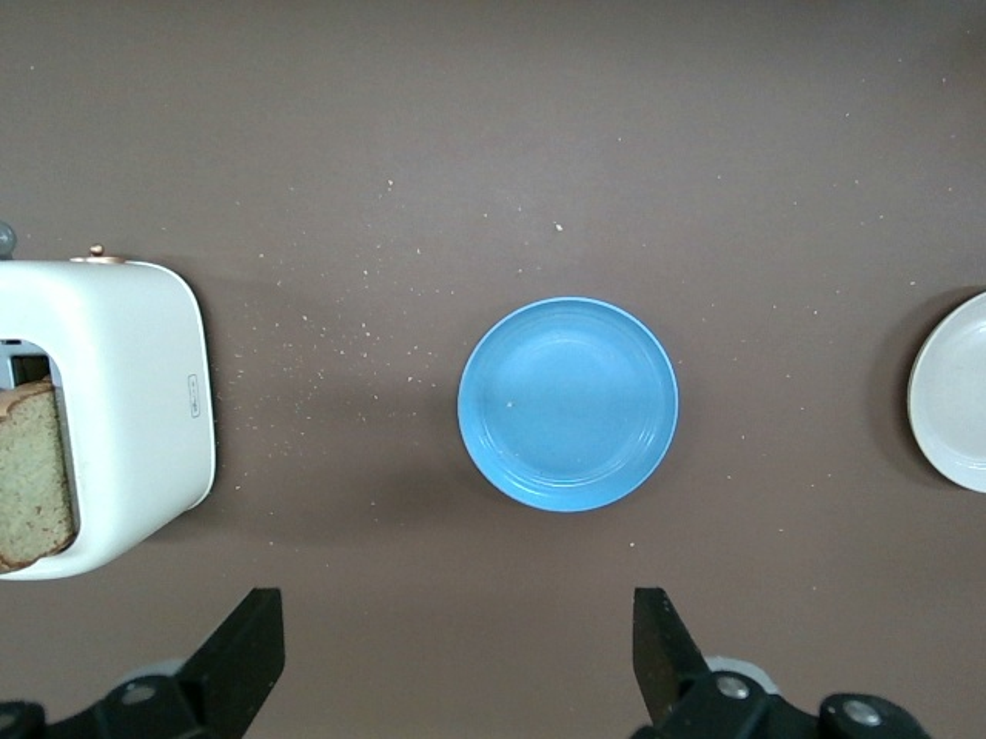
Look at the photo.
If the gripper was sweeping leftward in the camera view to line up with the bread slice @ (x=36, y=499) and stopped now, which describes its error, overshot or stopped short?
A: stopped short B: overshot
A
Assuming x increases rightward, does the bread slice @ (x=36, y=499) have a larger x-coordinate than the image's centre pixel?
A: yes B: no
B
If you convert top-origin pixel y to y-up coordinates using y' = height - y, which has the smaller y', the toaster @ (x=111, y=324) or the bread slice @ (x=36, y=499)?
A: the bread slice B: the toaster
A
